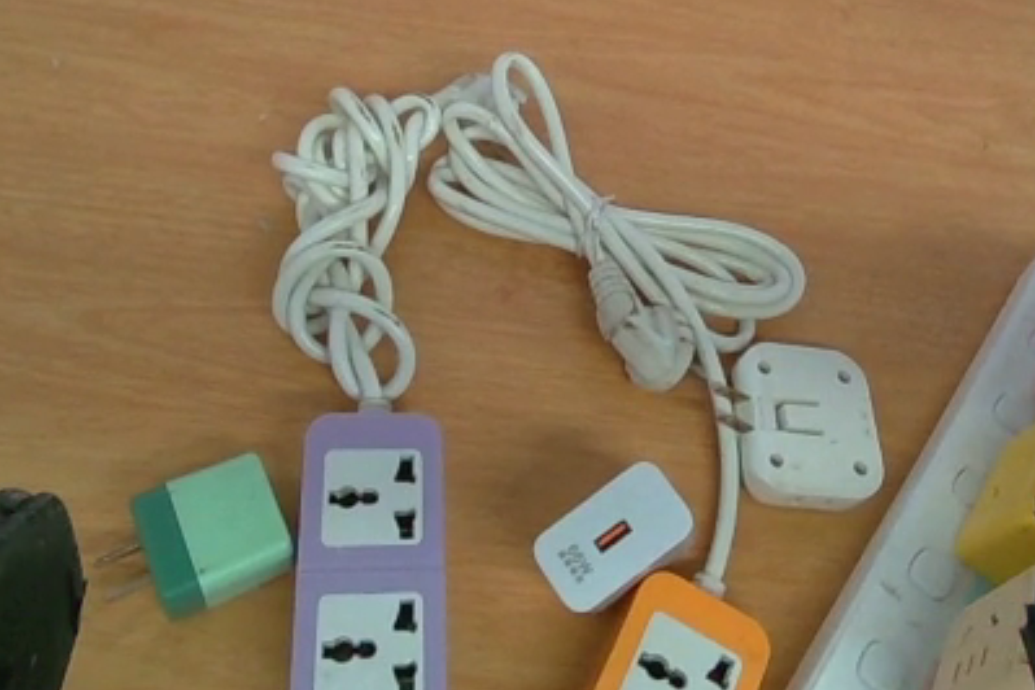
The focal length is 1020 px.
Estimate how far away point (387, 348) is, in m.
0.41
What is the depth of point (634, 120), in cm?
51.1
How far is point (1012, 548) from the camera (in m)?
0.34
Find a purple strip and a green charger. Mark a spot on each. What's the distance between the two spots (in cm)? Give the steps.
Purple strip: pixel (367, 618), depth: about 32.5 cm
Green charger: pixel (214, 530), depth: about 33.7 cm
Offset in the image plane: about 5.8 cm
Depth offset = 33.7 - 32.5 = 1.2 cm
Straight-line distance = sqrt(offset in the image plane^2 + depth offset^2) = sqrt(5.8^2 + 1.2^2) = 5.9 cm
